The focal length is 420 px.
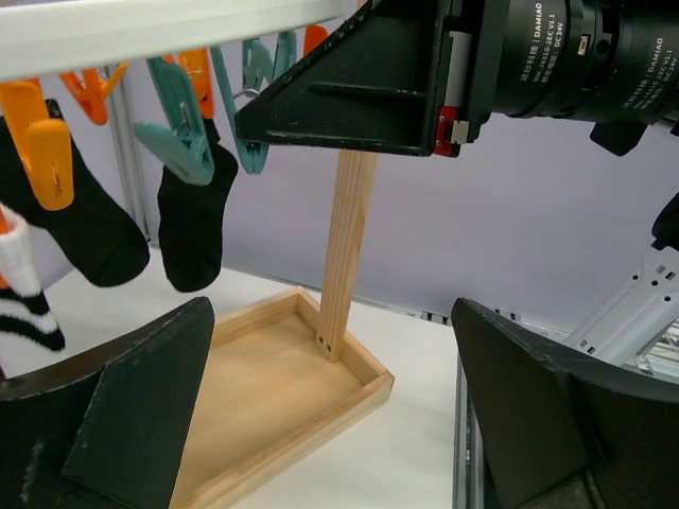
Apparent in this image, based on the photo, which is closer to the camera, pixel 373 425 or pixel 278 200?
pixel 373 425

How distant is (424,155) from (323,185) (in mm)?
578

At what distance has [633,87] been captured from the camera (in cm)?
18.6

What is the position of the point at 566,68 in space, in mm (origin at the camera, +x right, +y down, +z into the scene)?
(97, -82, 176)

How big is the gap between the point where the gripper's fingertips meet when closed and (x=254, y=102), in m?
0.095

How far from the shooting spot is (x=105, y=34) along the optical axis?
120 mm

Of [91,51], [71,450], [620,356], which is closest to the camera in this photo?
[71,450]

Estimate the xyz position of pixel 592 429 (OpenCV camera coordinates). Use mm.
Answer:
(44, 30, 72)

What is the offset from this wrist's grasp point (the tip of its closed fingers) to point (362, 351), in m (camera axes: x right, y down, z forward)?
(0.033, 0.120, 0.468)

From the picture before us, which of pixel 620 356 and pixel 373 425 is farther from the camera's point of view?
pixel 373 425

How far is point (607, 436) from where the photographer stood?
6.8cm

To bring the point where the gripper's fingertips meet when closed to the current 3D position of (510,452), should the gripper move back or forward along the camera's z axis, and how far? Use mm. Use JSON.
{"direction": "back", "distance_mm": 44}

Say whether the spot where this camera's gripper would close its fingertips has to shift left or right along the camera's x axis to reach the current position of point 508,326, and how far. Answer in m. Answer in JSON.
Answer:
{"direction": "right", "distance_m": 0.048}

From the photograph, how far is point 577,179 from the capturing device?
2.052 feet

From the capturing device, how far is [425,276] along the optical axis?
2.585ft

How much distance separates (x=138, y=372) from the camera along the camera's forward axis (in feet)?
0.312

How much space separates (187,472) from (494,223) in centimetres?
58.0

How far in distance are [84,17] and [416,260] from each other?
2.286ft

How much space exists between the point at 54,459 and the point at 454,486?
54.7 centimetres

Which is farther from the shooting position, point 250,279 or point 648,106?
point 250,279

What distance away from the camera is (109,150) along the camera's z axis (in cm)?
79.2

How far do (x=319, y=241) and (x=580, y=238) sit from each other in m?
0.456

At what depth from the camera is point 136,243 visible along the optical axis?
0.504 m

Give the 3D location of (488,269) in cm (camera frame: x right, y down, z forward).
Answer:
(26.7, 2.1, 74.7)

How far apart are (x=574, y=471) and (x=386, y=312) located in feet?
2.265

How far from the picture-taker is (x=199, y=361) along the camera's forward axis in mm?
136

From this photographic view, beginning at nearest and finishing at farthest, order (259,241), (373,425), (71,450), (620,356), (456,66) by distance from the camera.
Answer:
1. (71,450)
2. (456,66)
3. (620,356)
4. (373,425)
5. (259,241)
